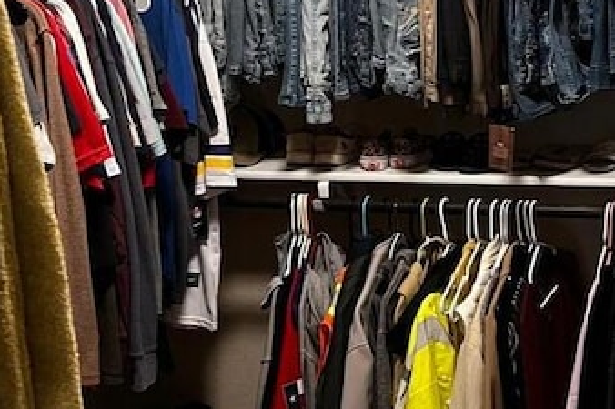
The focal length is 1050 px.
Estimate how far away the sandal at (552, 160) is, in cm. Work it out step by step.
Endpoints: (528, 163), (583, 157)
Actual size ≈ 13.8 cm
Size in the image = √((583 - 528)² + (163 - 157)²) = 55 px
Distance from the camera = focal length · actual size / size in the image = 1050 · 13.8 / 55 = 263.5 cm
